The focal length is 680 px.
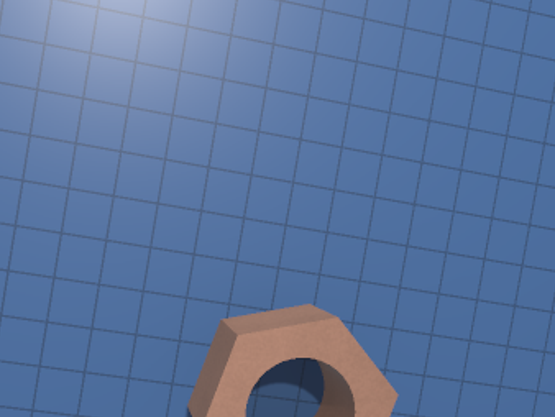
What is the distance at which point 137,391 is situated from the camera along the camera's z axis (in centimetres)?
15.6

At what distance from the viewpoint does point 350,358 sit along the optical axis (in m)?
0.148

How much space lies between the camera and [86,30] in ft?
0.500

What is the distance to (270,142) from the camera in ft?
0.538

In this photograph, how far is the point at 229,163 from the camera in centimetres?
16.1

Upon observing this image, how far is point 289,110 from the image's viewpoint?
6.50 inches
